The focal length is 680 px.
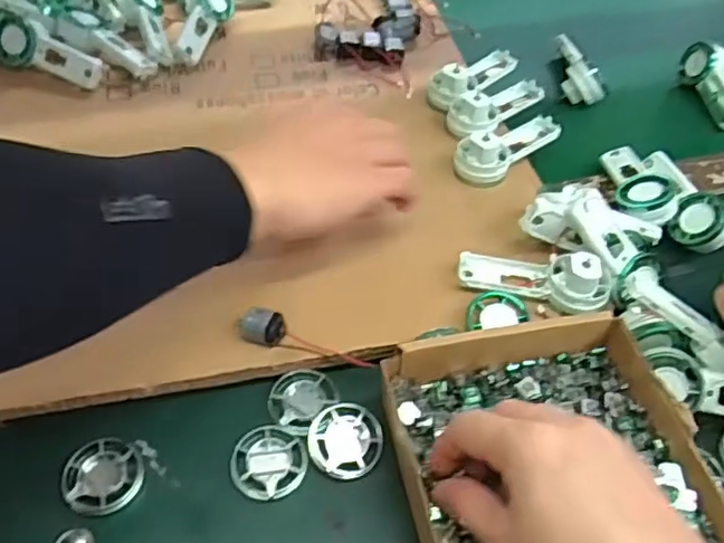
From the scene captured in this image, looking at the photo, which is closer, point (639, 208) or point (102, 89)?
point (639, 208)

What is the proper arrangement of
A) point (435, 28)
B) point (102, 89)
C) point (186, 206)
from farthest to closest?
point (435, 28) > point (102, 89) > point (186, 206)

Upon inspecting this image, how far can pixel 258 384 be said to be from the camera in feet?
1.288

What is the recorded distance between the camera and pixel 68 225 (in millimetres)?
269

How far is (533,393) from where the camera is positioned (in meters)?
0.381

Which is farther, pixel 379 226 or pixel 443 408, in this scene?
pixel 379 226

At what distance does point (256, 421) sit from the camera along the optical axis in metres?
0.383

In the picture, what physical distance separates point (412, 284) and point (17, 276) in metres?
0.247

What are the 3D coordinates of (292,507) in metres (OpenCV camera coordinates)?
(-0.037, 0.126, 0.360)

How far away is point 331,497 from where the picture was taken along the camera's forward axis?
36.3 cm

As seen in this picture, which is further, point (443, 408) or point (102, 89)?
point (102, 89)

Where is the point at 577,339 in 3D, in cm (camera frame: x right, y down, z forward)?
(12.7, 4.0, 39.8)

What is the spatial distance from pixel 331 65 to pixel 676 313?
1.160 ft

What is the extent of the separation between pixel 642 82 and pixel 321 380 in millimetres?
435

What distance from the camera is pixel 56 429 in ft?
1.237

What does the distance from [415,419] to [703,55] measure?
465 millimetres

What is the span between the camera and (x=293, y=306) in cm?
42.9

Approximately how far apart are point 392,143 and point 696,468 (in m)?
0.249

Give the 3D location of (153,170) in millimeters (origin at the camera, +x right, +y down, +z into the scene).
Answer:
(-93, -45, 302)

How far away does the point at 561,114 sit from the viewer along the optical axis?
608 mm

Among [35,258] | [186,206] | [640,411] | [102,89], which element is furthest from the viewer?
[102,89]

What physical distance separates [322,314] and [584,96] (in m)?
0.324

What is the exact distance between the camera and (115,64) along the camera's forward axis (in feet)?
1.835
